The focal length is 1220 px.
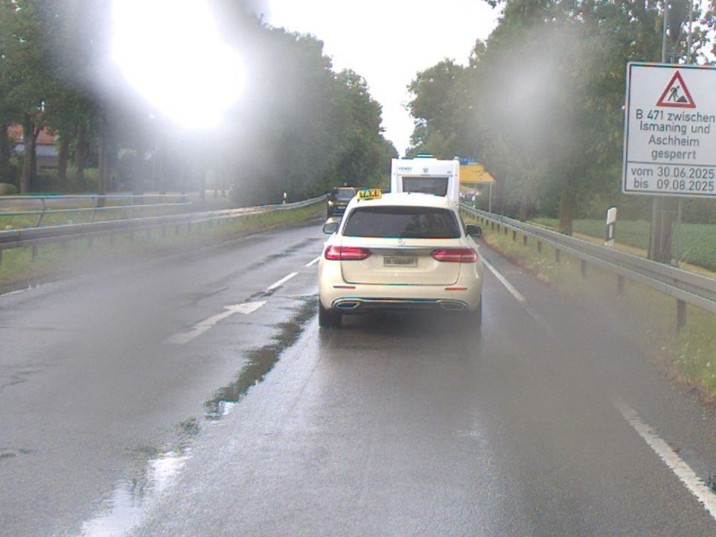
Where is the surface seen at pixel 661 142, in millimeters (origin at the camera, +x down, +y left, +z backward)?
(-2365, -5996, -23651)

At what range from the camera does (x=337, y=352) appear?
1219cm

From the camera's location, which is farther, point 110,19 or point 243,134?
point 243,134

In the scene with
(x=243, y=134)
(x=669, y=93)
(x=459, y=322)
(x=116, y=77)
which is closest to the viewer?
(x=459, y=322)

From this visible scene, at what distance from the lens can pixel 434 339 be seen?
41.9 ft

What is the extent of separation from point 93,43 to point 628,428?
180 feet

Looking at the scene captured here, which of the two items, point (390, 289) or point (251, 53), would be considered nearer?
point (390, 289)

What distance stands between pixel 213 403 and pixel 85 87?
4703cm

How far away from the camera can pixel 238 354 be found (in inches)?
459

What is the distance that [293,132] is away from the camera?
7850cm

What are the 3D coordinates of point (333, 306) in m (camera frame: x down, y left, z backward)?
(0.38, 0.25, -12.90)

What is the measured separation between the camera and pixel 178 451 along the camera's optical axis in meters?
7.46

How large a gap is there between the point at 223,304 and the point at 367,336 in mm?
4087

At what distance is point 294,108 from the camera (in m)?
77.6

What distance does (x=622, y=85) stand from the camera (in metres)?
26.2

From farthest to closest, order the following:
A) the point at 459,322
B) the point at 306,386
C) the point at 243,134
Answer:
the point at 243,134 → the point at 459,322 → the point at 306,386

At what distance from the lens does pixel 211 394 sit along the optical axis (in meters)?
9.48

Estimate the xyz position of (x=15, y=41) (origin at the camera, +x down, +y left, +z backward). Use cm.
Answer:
(-1015, 1594, -5775)

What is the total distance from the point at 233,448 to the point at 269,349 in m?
4.73

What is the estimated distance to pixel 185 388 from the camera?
9.74 metres

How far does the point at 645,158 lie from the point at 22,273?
1181 cm

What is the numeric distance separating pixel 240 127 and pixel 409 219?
64.7 m

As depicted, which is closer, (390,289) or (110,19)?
(390,289)
